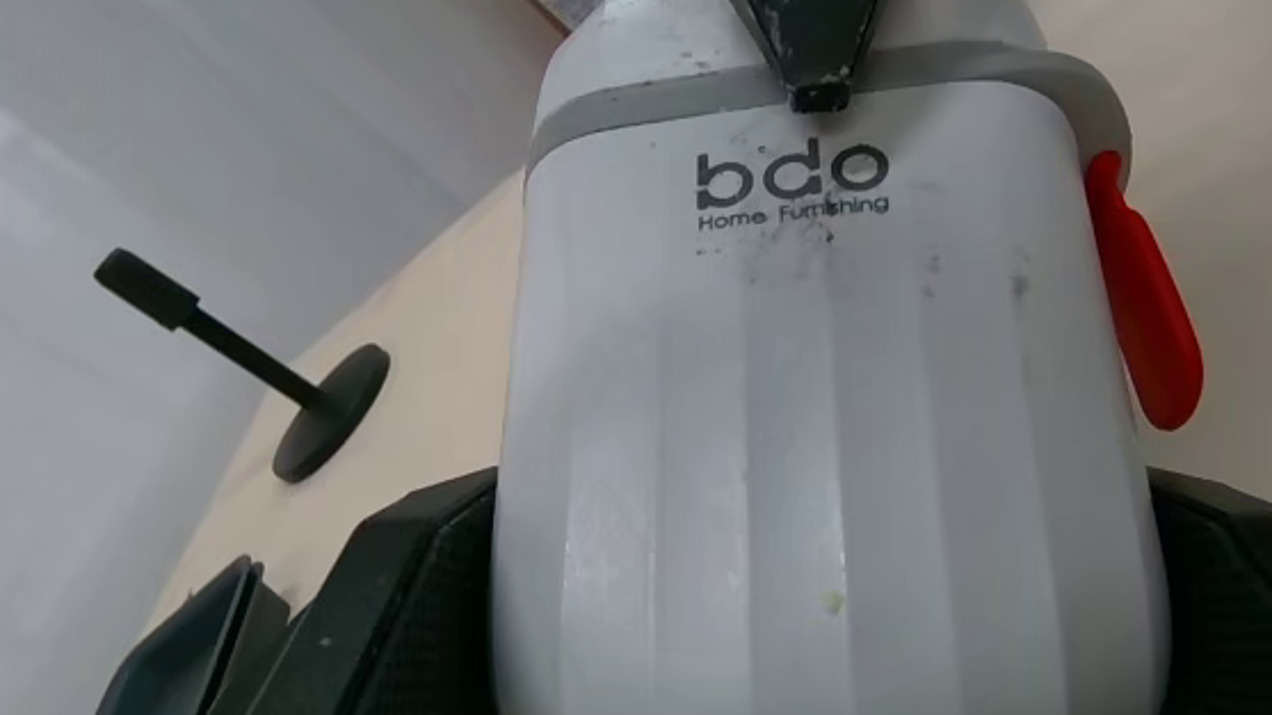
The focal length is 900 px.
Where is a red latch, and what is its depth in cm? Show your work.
Pixel: (1133, 318)
Edges: (1096, 156), (1185, 421)
Size in the image = sqrt((1185 - 1096)^2 + (421 - 156)^2) = 280 px
Actual size: about 3.1 cm
Distance from the camera = focal length * actual size / size in the image = 900 * 3.1 / 280 = 10.0 cm
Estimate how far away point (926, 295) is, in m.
0.078
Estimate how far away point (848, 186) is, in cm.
8.4
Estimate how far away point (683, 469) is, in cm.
7.4
